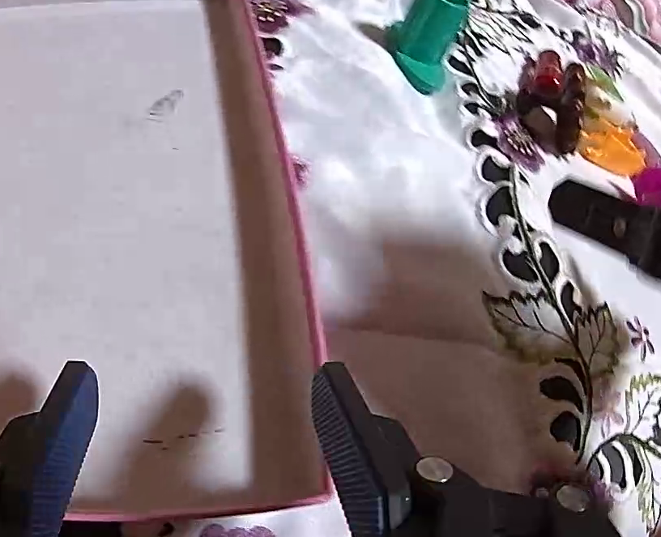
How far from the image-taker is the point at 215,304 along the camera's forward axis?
18.3 centimetres

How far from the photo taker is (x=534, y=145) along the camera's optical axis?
0.311 meters

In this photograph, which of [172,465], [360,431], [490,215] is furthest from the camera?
[490,215]

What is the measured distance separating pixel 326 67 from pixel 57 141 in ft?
0.527

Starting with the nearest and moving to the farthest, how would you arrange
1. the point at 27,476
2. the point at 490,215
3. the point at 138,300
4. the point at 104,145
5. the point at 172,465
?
the point at 27,476 < the point at 172,465 < the point at 138,300 < the point at 104,145 < the point at 490,215

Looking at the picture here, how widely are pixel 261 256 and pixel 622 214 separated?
5.32 inches

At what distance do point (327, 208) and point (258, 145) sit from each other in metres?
0.042

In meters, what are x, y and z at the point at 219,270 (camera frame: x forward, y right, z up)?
(0.191, -0.043, -0.001)

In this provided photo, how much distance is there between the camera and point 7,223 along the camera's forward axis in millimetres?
171

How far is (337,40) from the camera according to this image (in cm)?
30.0

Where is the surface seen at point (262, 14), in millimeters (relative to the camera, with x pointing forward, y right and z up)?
(290, -37, 163)

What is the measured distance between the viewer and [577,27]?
0.472 metres

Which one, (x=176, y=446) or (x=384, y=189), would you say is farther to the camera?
(x=384, y=189)

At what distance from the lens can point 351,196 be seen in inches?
9.24

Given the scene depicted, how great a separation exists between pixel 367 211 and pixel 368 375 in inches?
3.11

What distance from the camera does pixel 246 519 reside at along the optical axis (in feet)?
0.493

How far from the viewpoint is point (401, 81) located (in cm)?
30.1

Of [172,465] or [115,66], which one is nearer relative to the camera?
[172,465]

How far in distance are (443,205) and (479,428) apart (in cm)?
11.4

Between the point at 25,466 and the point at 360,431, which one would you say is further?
the point at 360,431

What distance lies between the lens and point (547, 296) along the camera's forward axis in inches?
9.70

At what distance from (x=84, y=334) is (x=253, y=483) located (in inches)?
3.14

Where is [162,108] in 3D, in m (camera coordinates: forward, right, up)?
(0.224, -0.080, 0.079)
